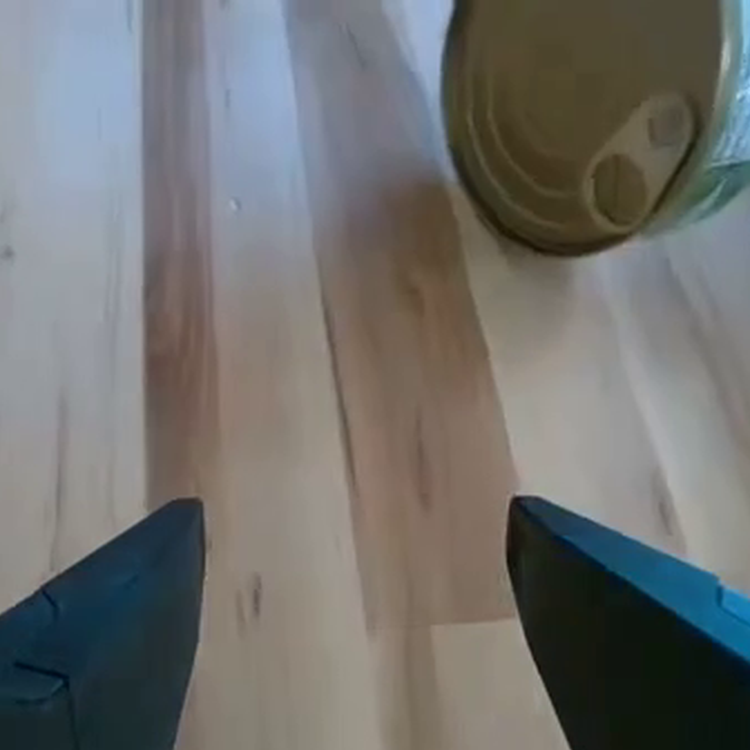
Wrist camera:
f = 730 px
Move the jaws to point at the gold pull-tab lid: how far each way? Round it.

Right: 0.06 meters, then up: 0.06 meters.

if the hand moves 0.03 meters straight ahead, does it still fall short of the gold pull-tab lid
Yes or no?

Yes.

